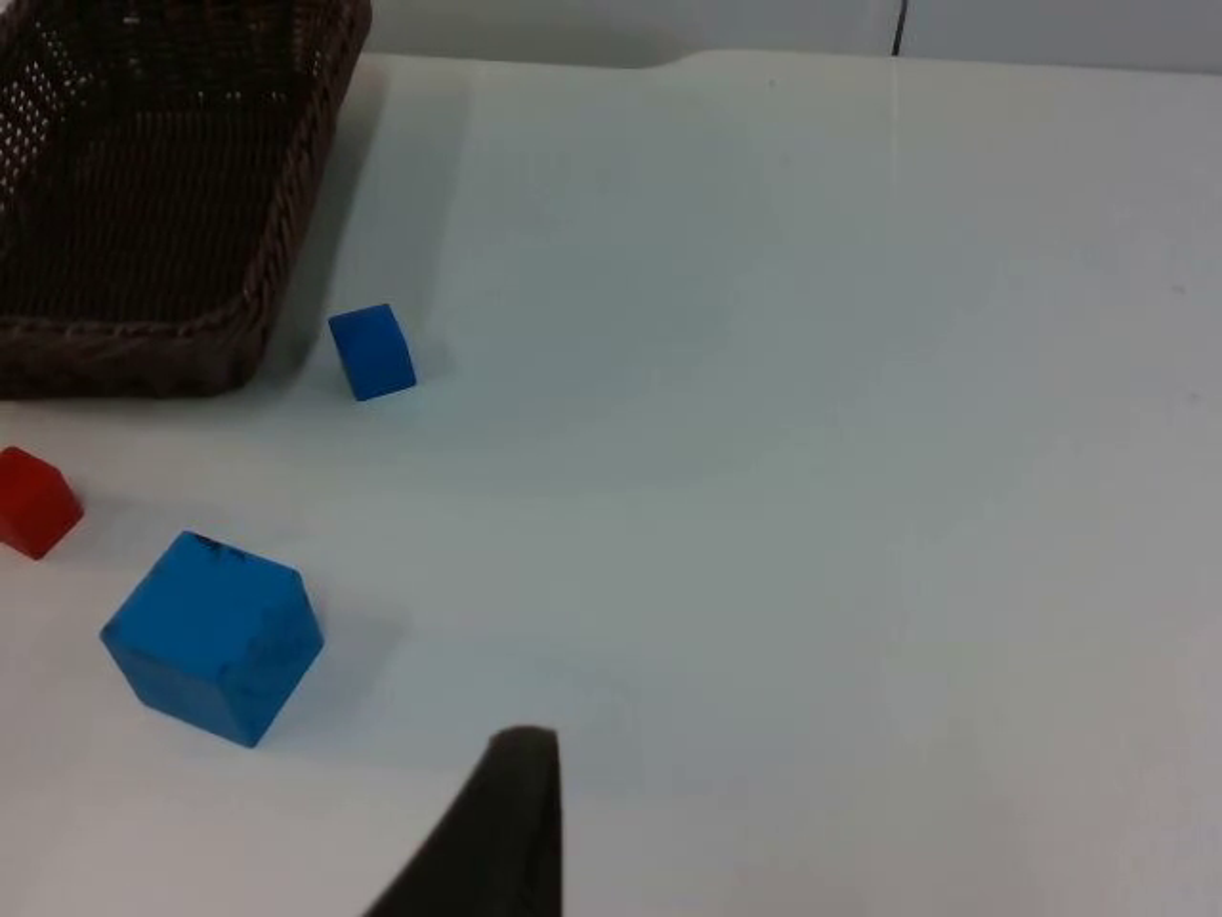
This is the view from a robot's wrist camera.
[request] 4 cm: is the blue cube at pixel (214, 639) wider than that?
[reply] Yes
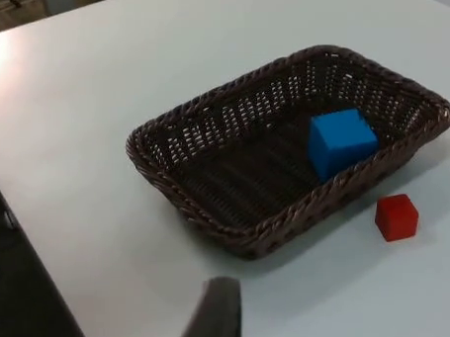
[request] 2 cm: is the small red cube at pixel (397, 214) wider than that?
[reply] Yes
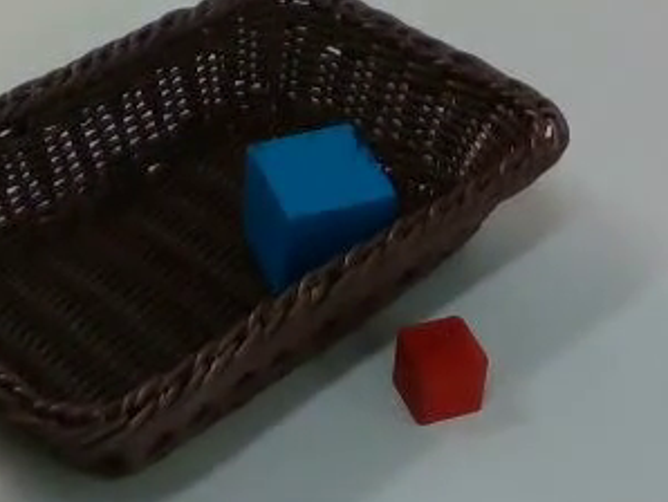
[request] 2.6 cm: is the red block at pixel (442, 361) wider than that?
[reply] Yes
